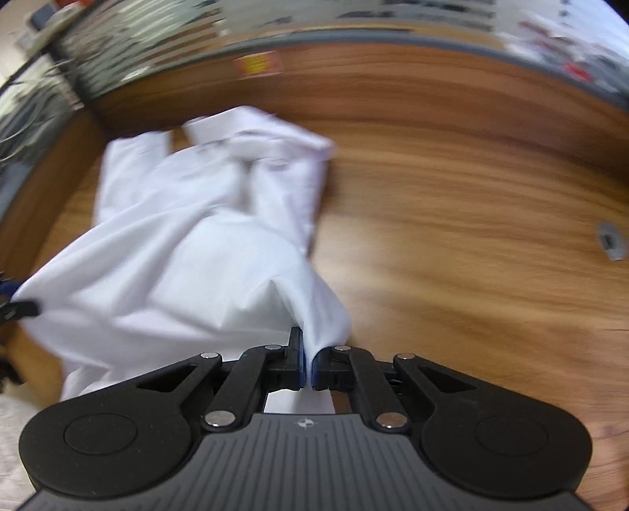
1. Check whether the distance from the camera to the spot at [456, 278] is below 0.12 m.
no
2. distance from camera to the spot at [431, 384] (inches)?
I'd estimate 2.6 in.
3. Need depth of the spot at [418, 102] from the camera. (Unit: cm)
The camera is 35.9 cm from the spot at [418, 102].
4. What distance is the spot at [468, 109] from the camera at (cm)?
Close to 33.6 cm.
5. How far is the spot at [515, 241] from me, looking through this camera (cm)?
27.2 cm or so.
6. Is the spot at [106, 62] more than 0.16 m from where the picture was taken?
yes
